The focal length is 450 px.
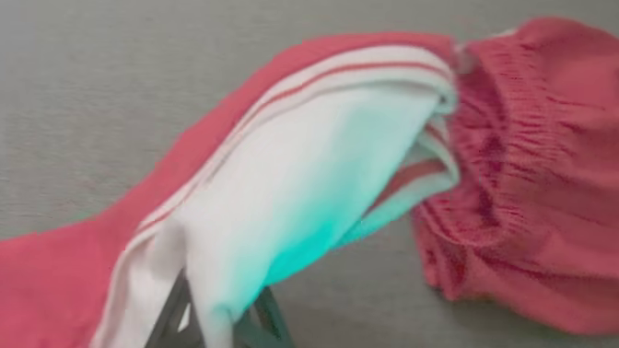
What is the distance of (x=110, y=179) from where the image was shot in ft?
0.73

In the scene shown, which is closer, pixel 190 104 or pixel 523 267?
pixel 523 267

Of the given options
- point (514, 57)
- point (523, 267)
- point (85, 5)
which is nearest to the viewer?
point (523, 267)

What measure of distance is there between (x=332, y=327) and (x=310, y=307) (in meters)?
0.01

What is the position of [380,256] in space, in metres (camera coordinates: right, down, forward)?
(0.032, 0.038, 0.213)

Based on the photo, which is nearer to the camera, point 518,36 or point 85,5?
point 518,36

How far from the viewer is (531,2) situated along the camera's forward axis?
363 mm

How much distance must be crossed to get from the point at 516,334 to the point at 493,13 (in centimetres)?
22.6

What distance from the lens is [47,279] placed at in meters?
0.18

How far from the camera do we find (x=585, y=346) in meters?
0.20

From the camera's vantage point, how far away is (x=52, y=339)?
165 millimetres

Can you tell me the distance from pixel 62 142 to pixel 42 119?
24 millimetres

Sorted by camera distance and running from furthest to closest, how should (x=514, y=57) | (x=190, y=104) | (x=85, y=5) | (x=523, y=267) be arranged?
(x=85, y=5) → (x=190, y=104) → (x=514, y=57) → (x=523, y=267)

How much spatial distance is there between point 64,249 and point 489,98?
21.5 cm

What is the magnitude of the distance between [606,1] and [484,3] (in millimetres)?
100

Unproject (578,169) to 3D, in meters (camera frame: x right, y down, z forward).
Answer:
(0.100, 0.000, 0.195)

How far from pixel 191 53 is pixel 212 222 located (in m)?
0.22

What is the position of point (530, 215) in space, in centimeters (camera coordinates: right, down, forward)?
(8.4, 1.7, 19.5)

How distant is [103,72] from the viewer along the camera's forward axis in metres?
0.27

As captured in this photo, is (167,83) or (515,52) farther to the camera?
(167,83)

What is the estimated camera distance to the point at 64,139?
236 mm

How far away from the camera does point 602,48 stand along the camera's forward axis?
27.3 centimetres

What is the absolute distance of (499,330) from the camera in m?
0.20
